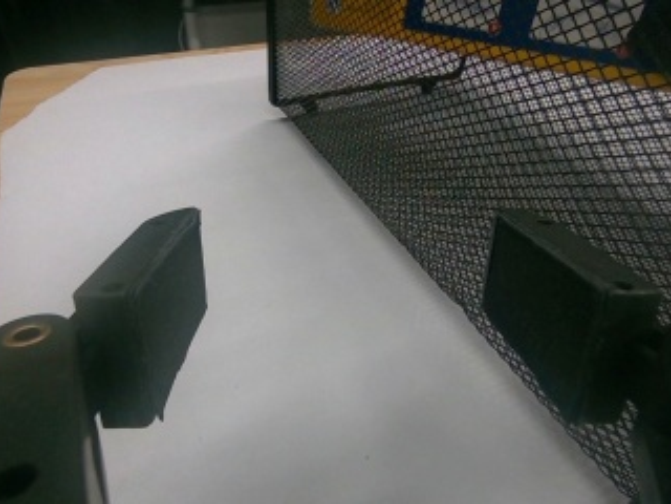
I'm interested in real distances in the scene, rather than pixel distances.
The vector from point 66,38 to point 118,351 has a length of 153.3 cm.
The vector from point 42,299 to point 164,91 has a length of 23.1 cm.
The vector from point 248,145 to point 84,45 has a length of 133.5 cm.
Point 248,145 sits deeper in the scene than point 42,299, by 11.2 cm.
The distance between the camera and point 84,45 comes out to 131.3 cm.
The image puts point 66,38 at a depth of 126.3 cm.
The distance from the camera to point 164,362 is 8.1 cm.
